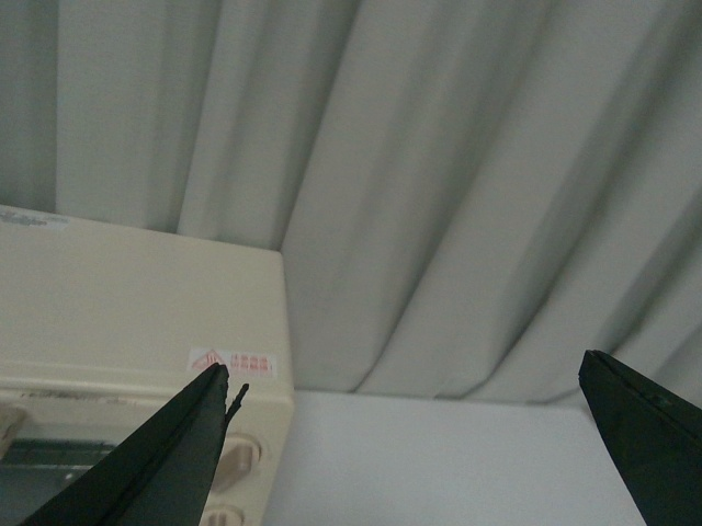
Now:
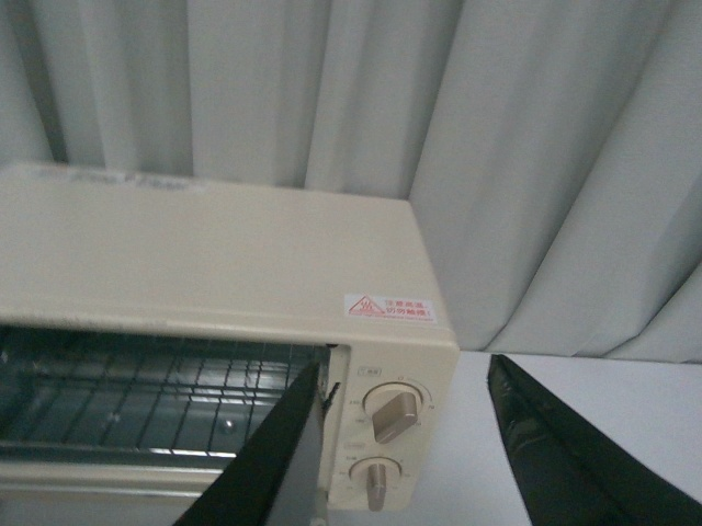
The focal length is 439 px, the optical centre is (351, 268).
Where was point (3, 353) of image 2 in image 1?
out of view
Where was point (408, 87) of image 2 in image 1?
[280, 149]
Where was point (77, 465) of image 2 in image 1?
out of view
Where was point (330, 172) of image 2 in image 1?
[203, 220]
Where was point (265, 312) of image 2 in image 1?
[103, 366]
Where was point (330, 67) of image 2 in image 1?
[204, 124]
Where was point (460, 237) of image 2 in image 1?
[328, 287]
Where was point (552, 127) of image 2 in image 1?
[409, 197]
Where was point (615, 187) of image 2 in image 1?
[460, 253]
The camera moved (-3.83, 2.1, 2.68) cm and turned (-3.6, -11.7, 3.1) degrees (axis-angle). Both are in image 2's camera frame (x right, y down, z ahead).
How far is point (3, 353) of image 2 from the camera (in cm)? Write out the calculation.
Match in image 1: out of view, so can't triangulate
Estimated depth ≈ 33.7 cm
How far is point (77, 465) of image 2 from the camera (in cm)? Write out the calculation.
Match in image 1: out of view, so can't triangulate
Estimated depth ≈ 31.4 cm
